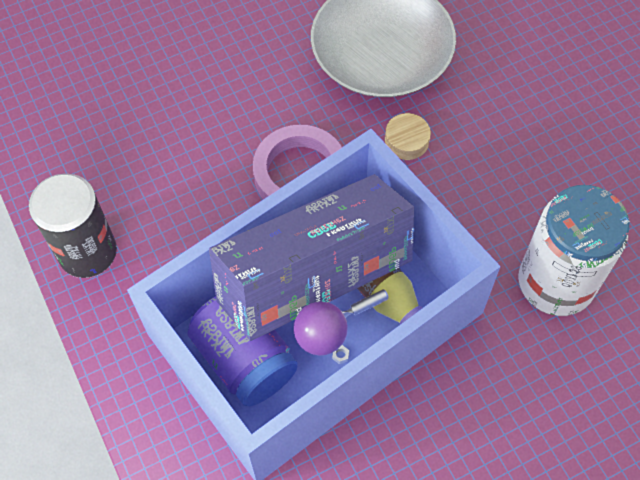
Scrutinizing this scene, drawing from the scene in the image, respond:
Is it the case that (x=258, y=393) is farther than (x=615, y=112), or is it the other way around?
(x=615, y=112)

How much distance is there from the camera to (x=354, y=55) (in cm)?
119.6

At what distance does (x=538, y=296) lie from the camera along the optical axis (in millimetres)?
1021

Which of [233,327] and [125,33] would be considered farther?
[125,33]

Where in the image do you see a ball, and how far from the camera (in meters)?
[320, 328], 0.911 meters

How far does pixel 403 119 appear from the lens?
3.722 ft

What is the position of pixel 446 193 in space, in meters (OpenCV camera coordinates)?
(0.145, -0.053, 1.113)

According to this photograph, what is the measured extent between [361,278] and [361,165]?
13.3cm

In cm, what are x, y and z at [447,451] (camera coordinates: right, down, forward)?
(12.9, 21.4, 98.0)

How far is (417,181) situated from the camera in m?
0.982

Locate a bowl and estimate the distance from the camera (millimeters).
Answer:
(383,44), 1203 millimeters

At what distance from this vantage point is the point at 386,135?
112.5 centimetres

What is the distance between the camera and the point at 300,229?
93.7 cm

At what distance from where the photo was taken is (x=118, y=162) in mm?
1135

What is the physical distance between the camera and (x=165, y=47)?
3.966ft

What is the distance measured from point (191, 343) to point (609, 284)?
0.458 m

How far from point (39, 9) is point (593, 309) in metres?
0.774

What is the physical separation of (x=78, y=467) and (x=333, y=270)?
1079 millimetres

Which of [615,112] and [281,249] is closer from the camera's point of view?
[281,249]
